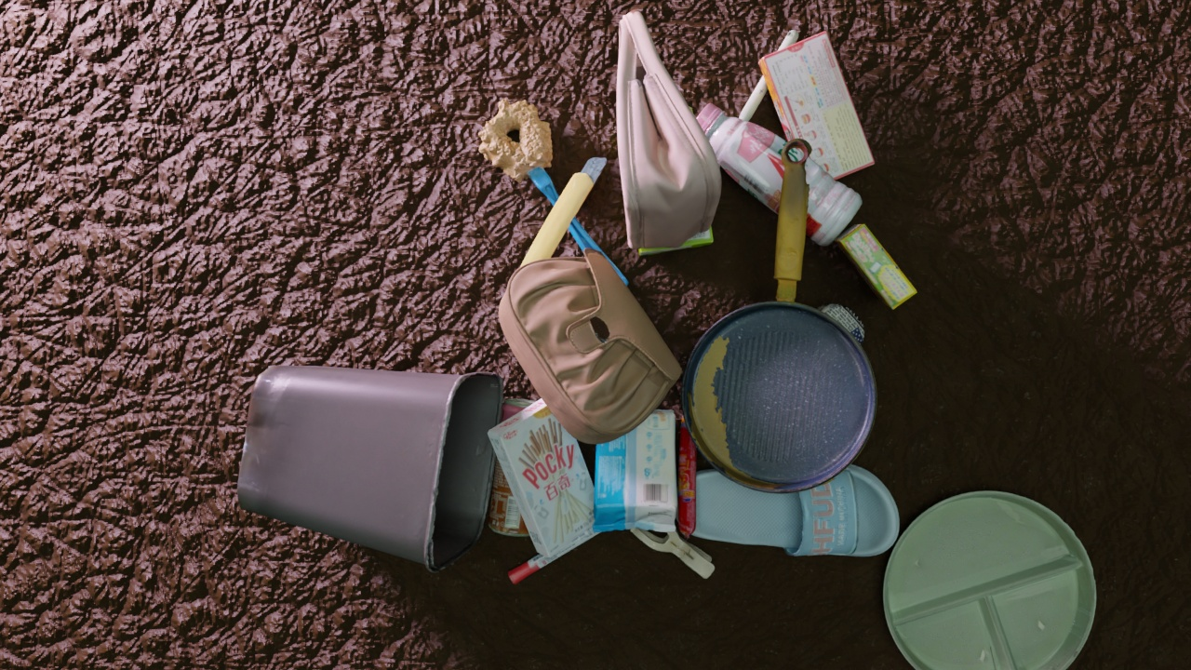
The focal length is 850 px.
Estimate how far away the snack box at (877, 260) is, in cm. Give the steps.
Opposite edges: (848, 230), (905, 302)
Physical size ≈ 9.7 cm
Size in the image = sqrt((905 - 848)^2 + (302 - 230)^2) = 92 px
Depth = focal length * physical size / size in the image = 850 * 9.7 / 92 = 89.6 cm
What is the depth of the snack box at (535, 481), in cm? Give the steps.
Opposite edges: (517, 413), (578, 546)
Physical size ≈ 15.9 cm
Size in the image = sqrt((578 - 517)^2 + (546 - 413)^2) = 146 px
Depth = focal length * physical size / size in the image = 850 * 15.9 / 146 = 92.6 cm
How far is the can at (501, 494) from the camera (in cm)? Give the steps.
Opposite edges: (513, 397), (509, 536)
Physical size ≈ 15.5 cm
Size in the image = sqrt((513 - 509)^2 + (536 - 397)^2) = 139 px
Depth = focal length * physical size / size in the image = 850 * 15.5 / 139 = 94.8 cm
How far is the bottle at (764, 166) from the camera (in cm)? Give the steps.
Opposite edges: (697, 114), (847, 226)
Physical size ≈ 20.3 cm
Size in the image = sqrt((847 - 697)^2 + (226 - 114)^2) = 187 px
Depth = focal length * physical size / size in the image = 850 * 20.3 / 187 = 92.3 cm
